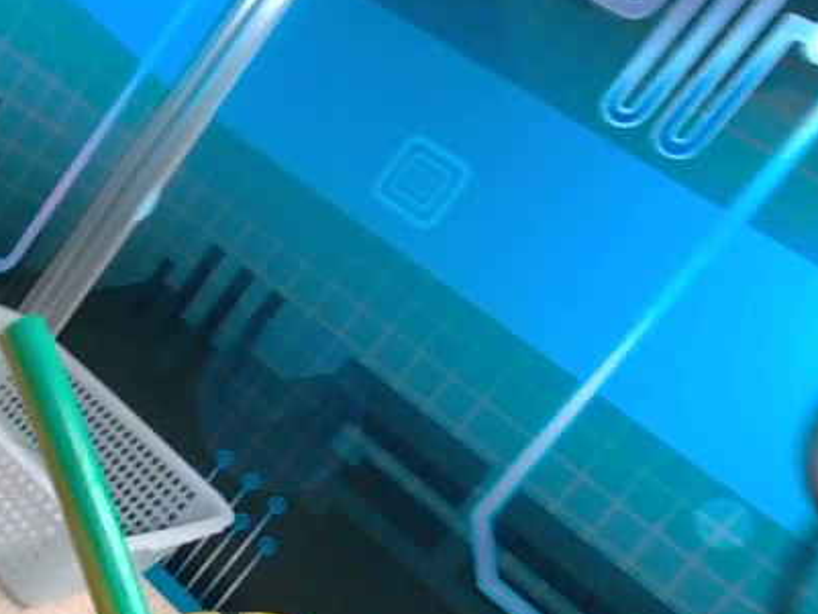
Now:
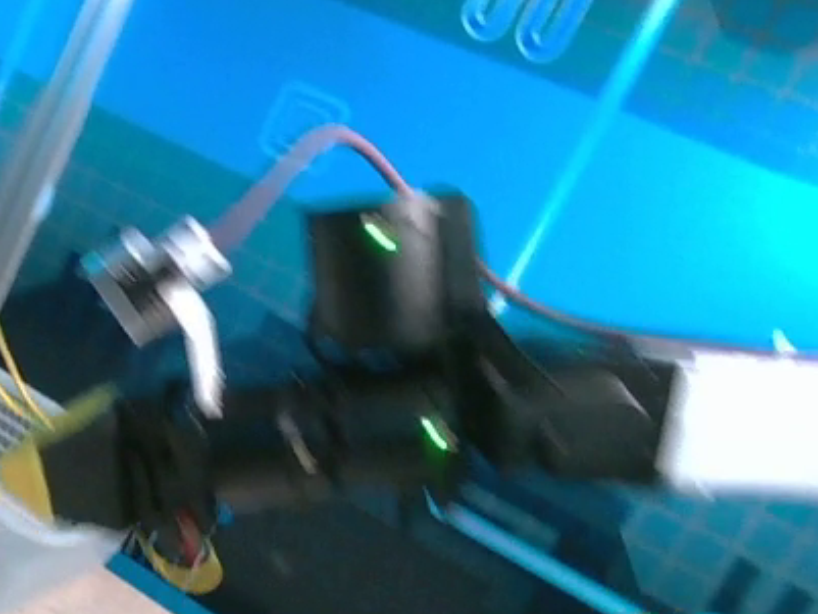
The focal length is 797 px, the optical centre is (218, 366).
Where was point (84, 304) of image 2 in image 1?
[168, 313]
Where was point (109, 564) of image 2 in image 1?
[146, 573]
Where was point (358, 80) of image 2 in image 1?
[484, 145]
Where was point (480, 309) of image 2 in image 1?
moved
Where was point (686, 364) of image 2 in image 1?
moved
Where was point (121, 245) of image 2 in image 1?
moved
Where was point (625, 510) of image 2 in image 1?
out of view
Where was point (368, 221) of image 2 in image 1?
moved
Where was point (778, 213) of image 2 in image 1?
out of view
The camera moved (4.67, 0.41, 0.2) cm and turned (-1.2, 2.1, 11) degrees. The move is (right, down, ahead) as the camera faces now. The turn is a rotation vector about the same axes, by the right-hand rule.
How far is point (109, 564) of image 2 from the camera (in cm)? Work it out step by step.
Match in image 1: (146, 573)
Lens distortion: small
With the camera's turn undone = (146, 573) rotated by (1.2, -2.1, -11) degrees = (156, 569)
Shift in x = 156 - 109 = 47 px
Pixels from centre = 156 - 218 = -62 px
Depth = (focal length · move right - pixels from centre · move ahead) / shift = (797 · 4.67 - (-62) · 0.2) / 47 = (3721.99 - (-12.4)) / 47 = 3734.39 / 47 = 79.5 cm
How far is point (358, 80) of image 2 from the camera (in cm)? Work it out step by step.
Match in image 1: (484, 145)
Lens distortion: small
With the camera's turn undone = (484, 145) rotated by (1.2, -2.1, -11) degrees = (406, 86)
Shift in x = 406 - 358 = 48 px
Pixels from centre = 406 - 218 = 188 px
Depth = (focal length · move right - pixels from centre · move ahead) / shift = (797 · 4.67 - 188 · 0.2) / 48 = (3721.99 - 37.6) / 48 = 3684.39 / 48 = 76.8 cm
